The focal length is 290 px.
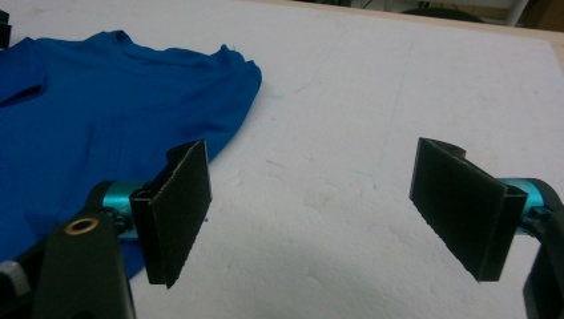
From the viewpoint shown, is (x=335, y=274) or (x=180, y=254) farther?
(x=335, y=274)

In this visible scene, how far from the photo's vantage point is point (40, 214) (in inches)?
5.99

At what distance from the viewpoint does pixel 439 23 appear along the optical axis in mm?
327

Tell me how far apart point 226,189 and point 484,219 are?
0.419 ft

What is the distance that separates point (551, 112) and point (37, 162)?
0.359 m

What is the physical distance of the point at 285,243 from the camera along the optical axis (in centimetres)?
14.4

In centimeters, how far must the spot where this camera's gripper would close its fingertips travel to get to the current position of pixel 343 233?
5.2

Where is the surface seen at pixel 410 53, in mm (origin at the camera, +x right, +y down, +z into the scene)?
(124, -102, 277)

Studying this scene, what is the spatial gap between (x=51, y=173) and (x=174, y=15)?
275mm

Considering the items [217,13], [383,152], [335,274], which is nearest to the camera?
[335,274]

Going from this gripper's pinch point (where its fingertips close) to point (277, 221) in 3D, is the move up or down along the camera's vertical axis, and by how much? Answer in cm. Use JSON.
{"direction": "down", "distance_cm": 2.6}

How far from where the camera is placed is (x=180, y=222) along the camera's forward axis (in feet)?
0.262

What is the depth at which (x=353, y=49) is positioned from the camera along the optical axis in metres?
0.287

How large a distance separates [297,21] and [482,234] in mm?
327

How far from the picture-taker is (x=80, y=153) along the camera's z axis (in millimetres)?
192

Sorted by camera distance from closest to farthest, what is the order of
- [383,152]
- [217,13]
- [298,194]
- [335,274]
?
[335,274] < [298,194] < [383,152] < [217,13]

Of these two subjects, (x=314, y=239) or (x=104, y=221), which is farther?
(x=314, y=239)

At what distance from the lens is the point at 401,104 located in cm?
22.1

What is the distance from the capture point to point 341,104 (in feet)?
0.734

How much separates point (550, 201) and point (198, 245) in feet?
0.440

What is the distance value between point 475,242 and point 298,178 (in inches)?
4.21

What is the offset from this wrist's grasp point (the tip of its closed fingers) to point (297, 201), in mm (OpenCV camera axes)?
(0, 17, 49)

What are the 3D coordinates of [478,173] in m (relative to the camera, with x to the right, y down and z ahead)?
(0.050, 0.004, 0.073)

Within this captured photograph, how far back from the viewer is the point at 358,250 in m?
0.140

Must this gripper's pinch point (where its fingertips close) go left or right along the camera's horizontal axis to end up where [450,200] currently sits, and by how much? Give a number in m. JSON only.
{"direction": "right", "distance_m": 0.040}

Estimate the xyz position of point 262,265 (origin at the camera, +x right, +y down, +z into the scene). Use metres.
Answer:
(-0.009, 0.050, 0.136)
